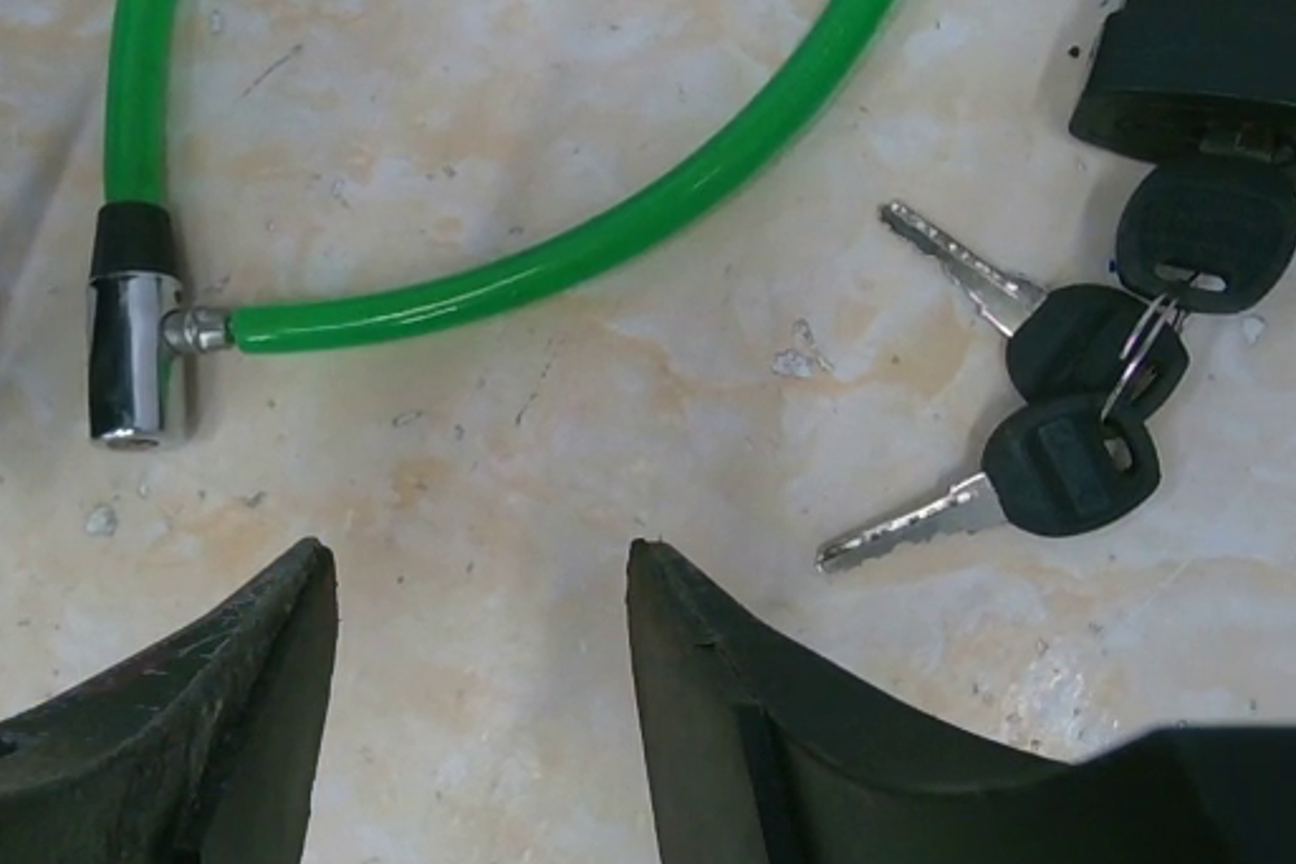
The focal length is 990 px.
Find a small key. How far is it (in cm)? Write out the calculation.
Pixel: (1211, 226)
Endpoints: (1194, 309), (1224, 157)
Apparent size = √((1224 - 1194)² + (309 - 157)²) = 155 px
Physical size ≈ 2.7 cm
Depth = focal length · physical size / apparent size = 990 · 2.7 / 155 = 17.2 cm
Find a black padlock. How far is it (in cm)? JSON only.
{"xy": [1206, 56], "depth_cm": 16.7}
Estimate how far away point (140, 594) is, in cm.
24.3
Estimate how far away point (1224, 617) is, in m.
0.182
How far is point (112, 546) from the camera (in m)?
0.246
